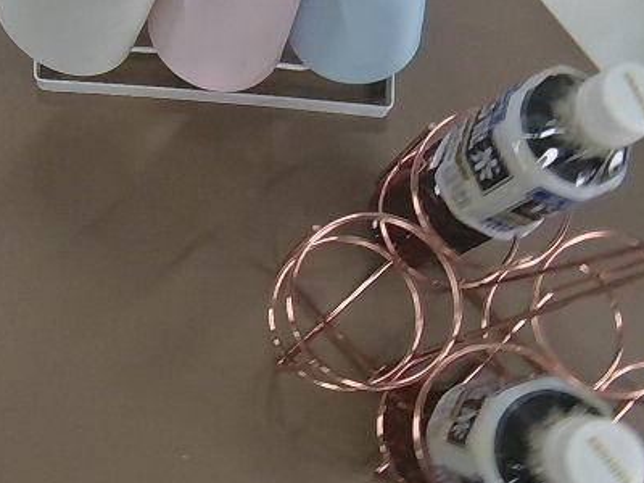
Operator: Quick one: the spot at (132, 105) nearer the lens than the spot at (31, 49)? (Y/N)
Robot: N
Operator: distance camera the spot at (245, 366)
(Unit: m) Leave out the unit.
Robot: 0.405
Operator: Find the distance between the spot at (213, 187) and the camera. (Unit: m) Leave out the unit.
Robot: 0.421
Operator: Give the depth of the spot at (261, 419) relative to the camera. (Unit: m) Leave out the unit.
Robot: 0.401
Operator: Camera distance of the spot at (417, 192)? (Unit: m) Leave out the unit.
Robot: 0.396
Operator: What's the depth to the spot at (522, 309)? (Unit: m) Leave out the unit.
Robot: 0.428
